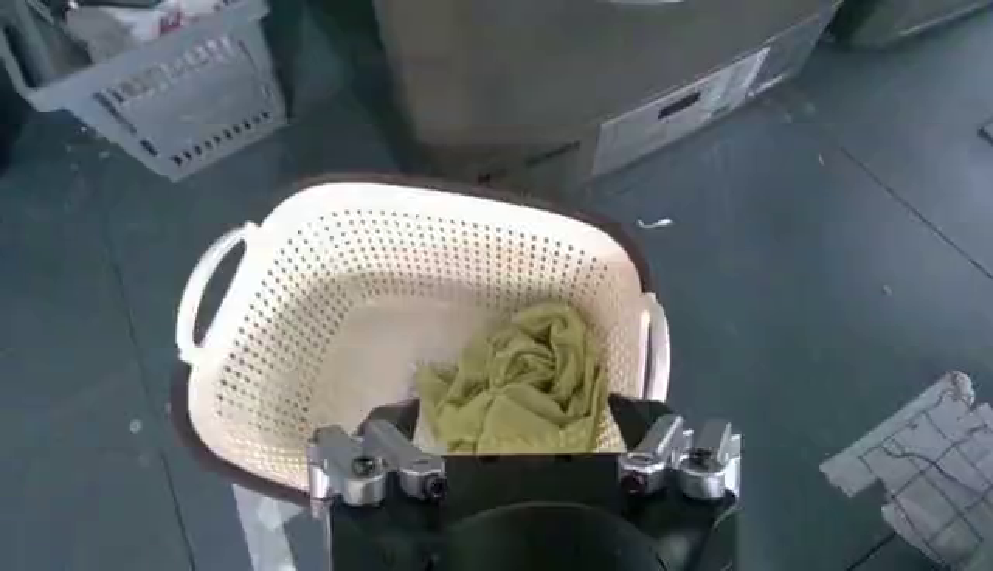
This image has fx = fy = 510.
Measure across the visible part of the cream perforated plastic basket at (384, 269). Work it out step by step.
Real size ≈ 38.1 cm
Edge pixels: (191, 367), (627, 257)
Apparent size = sqrt((627 - 191)^2 + (367 - 257)^2) = 450 px
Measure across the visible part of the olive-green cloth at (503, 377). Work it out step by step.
Real size ≈ 20.9 cm
Edge pixels: (416, 377), (604, 377)
Apparent size = 604 - 416 = 188 px
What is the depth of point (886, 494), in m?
0.533
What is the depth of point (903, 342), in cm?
60.7
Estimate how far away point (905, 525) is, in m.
0.520
